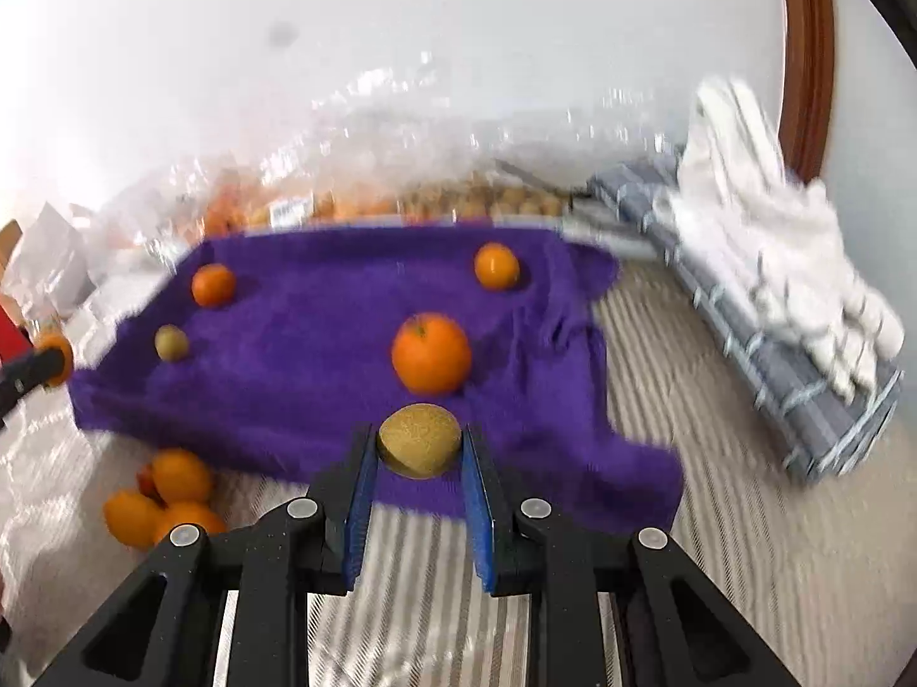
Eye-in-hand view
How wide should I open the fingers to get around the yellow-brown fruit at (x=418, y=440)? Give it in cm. approx. 2.4 centimeters
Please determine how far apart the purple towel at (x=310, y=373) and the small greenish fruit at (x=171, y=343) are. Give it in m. approx. 0.118 meters
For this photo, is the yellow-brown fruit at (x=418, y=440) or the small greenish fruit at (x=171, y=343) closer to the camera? the yellow-brown fruit
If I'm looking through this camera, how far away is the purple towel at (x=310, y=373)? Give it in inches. approx. 9.3 inches
